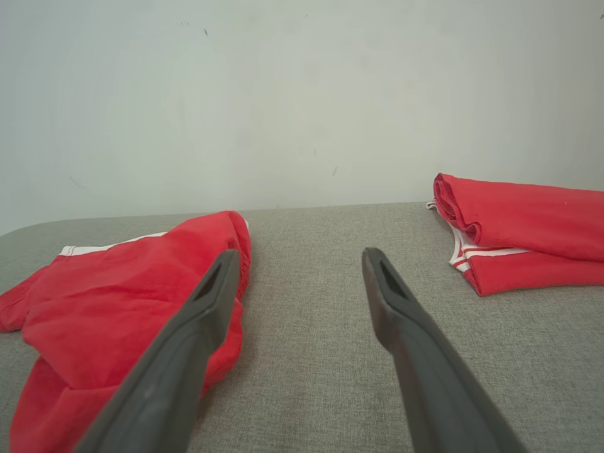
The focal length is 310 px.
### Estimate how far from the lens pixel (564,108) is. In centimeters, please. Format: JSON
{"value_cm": 43.5}

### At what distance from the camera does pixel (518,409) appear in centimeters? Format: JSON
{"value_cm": 15.0}

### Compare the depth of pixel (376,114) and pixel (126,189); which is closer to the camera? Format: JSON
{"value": "pixel (376,114)"}

